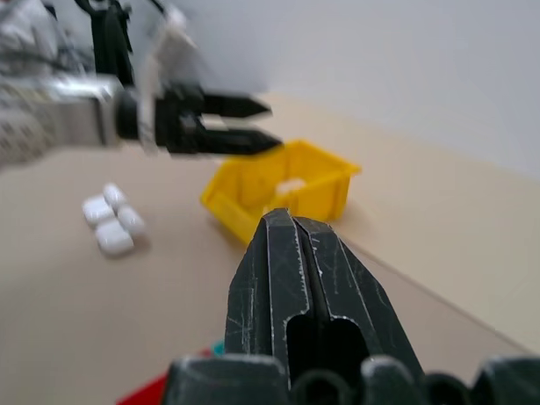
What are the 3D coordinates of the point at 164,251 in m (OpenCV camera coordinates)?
(-0.123, 0.057, 0.401)

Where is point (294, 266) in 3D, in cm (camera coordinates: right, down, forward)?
(0.5, 1.2, 6.6)

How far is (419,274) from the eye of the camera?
38.9cm

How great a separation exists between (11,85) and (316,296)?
331 millimetres

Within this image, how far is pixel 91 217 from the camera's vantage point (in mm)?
431

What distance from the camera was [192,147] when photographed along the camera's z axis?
12.52 inches

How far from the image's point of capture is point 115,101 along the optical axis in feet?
1.00

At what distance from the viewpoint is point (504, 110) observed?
0.57 meters

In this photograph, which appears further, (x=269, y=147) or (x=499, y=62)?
(x=499, y=62)

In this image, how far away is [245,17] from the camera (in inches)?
36.79

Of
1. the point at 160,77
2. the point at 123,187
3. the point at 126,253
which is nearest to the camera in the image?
the point at 160,77

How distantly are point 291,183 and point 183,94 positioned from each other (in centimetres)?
22.3

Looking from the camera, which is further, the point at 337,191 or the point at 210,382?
the point at 337,191

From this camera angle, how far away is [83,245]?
1.335 ft

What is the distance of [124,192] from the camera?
508 mm

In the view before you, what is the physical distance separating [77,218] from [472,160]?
66.4 centimetres

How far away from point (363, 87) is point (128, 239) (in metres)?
0.59

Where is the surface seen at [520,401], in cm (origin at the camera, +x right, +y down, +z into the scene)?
(3.3, 2.7, 4.6)

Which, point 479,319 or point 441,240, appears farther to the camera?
point 441,240

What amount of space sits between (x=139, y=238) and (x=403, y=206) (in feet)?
1.22

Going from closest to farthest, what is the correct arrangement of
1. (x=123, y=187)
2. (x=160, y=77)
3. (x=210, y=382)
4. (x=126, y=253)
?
(x=210, y=382) → (x=160, y=77) → (x=126, y=253) → (x=123, y=187)

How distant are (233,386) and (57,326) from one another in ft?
1.10

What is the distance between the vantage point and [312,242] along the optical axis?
74 mm
